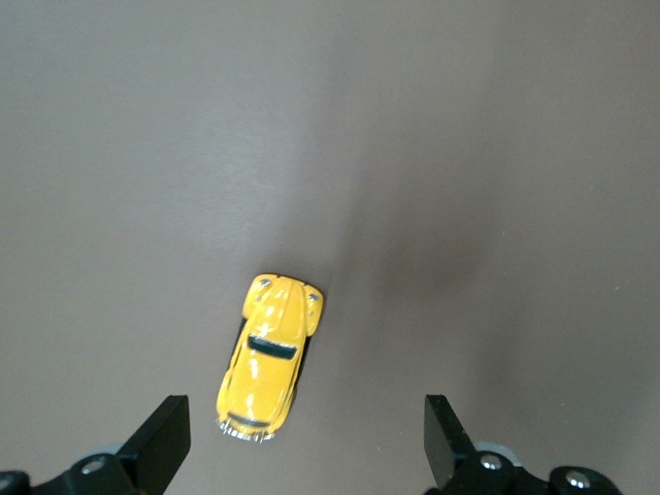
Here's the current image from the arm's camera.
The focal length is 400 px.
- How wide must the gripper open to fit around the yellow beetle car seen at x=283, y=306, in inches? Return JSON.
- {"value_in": 1.5}
